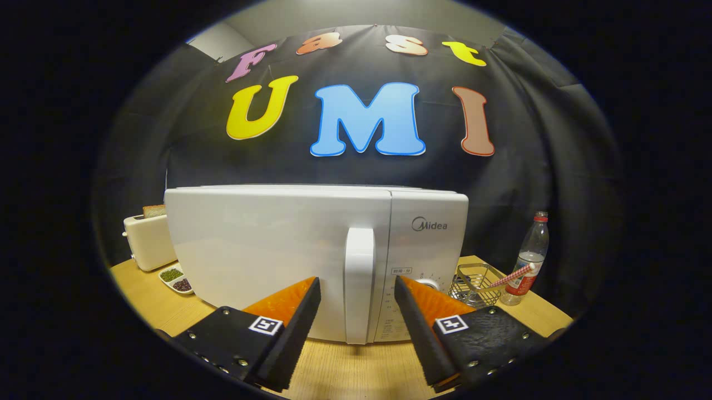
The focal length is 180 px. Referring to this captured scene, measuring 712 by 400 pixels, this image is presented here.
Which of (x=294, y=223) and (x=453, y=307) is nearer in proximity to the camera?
(x=453, y=307)

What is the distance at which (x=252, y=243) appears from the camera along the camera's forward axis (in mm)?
136

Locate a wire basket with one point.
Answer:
(473, 283)

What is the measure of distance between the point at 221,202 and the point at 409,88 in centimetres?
61.2

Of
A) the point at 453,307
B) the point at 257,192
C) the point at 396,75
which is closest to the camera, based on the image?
the point at 453,307

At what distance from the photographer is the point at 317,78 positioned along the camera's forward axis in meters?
0.47

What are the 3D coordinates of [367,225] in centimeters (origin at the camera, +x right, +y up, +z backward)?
(0.5, -1.6, -13.6)

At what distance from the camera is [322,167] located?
50.3 cm

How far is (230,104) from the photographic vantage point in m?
0.48

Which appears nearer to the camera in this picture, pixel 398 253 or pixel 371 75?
pixel 398 253

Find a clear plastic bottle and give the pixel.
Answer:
(528, 255)

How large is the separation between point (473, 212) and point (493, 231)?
0.374 feet

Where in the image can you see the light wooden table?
(345, 372)

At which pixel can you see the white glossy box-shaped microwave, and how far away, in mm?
[278,250], 137 mm

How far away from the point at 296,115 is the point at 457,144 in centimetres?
51.3

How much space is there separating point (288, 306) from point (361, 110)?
0.56m

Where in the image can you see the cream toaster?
[147,241]

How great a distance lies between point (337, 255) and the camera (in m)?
0.14

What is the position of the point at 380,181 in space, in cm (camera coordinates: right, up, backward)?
(5.4, 8.2, -49.6)

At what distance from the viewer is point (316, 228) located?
0.13 metres

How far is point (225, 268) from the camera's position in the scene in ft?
0.47

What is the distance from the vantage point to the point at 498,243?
46.6cm
